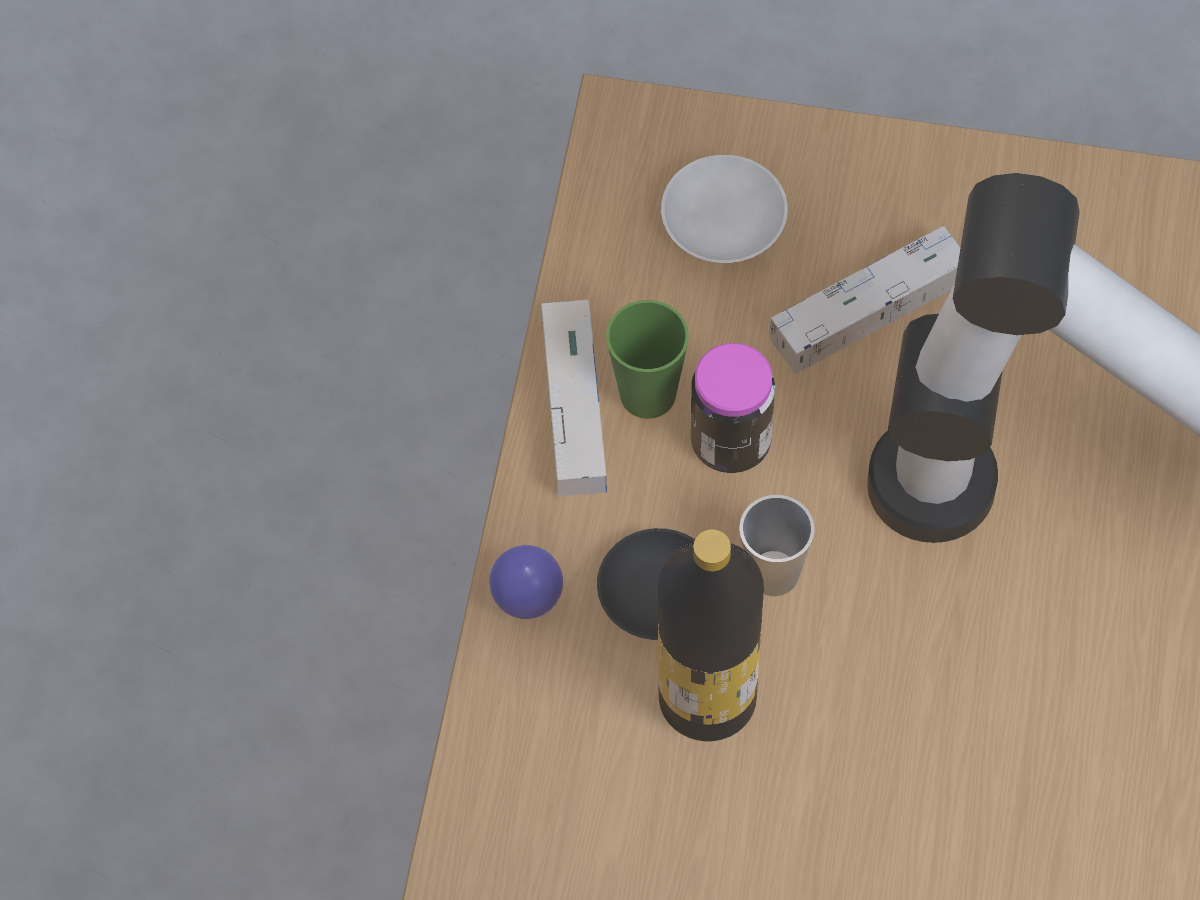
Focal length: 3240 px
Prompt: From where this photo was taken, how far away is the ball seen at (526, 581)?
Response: roughly 2.88 m

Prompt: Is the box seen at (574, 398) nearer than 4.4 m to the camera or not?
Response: yes

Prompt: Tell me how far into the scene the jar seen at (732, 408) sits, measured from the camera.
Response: roughly 2.89 m

